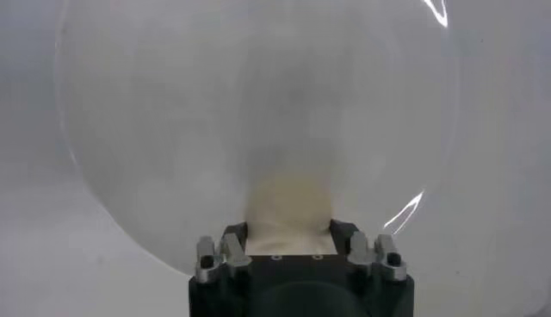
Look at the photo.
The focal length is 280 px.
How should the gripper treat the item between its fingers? Hold it gently so that it isn't squashed or dropped.
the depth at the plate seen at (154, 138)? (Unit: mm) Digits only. 217
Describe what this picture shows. A black gripper with metal parts holds a pale cream item over a large, round, clear-looking dish or sheet on a light grey surface.
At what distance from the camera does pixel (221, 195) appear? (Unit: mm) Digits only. 237
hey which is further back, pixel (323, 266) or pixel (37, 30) pixel (37, 30)
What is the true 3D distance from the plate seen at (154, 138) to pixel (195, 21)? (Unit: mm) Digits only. 92
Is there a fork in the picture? No, there is no fork to be seen.
